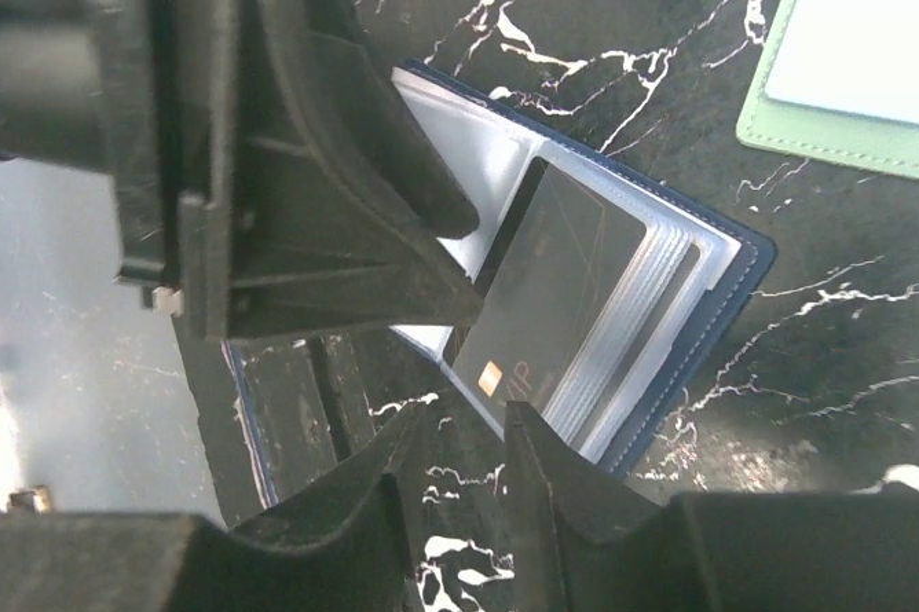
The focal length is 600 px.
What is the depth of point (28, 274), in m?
0.525
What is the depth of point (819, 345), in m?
0.172
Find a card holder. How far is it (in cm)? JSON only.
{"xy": [615, 271], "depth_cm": 18.0}
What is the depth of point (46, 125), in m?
0.132
